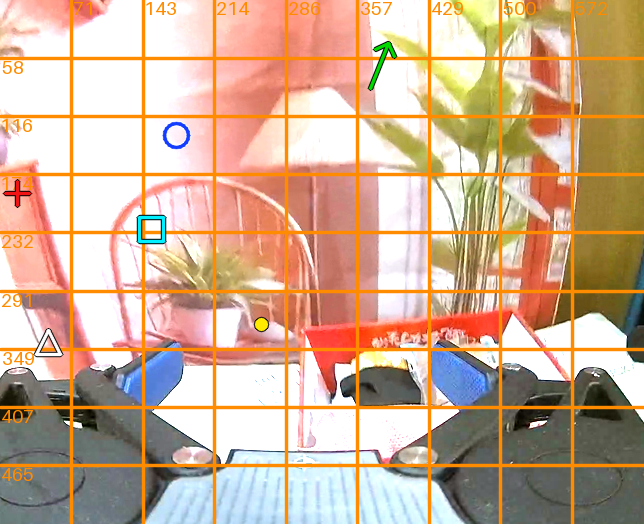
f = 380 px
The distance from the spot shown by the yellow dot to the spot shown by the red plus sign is 594 mm.
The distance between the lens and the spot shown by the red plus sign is 614 mm.
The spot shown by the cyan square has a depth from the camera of 648 mm.
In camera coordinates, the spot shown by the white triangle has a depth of 759 mm.
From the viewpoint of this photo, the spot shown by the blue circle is 580 mm away.
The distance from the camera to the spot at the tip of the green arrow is 515 mm.
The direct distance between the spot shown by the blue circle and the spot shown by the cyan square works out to 179 mm.
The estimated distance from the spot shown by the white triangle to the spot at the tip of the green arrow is 970 mm.
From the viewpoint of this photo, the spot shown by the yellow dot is 714 mm away.
